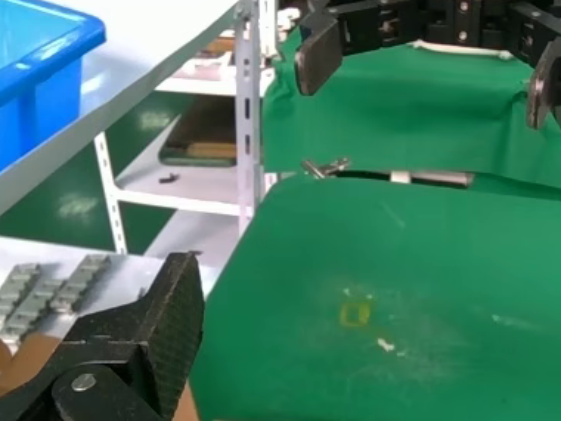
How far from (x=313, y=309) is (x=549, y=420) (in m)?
0.262

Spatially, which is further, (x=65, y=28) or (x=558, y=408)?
(x=558, y=408)

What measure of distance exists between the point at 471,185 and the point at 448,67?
269 millimetres

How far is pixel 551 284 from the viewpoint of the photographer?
70.9 cm

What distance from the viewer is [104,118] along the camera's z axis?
47.5cm

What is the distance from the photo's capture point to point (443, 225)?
2.681 ft

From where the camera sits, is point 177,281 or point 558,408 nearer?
point 177,281

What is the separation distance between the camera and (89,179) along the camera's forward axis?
8.219 ft

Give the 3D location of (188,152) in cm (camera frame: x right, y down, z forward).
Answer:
(-26.4, -16.8, 195.0)

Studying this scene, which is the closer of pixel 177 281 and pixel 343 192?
pixel 177 281

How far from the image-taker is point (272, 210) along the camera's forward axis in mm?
852

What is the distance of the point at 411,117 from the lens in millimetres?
1399

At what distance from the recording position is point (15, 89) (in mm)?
361

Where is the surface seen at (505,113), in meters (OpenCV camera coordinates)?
(0.486, -0.210, 1.341)

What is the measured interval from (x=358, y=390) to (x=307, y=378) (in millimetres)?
50

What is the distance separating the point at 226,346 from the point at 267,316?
58 millimetres

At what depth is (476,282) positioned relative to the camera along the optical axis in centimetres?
71.7

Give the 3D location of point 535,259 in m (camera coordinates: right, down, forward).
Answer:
(0.311, 0.060, 0.752)

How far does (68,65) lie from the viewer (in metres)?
0.417

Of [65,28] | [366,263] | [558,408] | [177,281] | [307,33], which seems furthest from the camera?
[366,263]

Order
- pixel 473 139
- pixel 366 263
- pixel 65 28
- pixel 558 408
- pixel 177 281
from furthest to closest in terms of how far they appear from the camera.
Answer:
pixel 473 139, pixel 366 263, pixel 558 408, pixel 65 28, pixel 177 281

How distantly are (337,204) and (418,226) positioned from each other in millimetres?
115

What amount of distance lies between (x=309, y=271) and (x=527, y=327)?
0.823ft
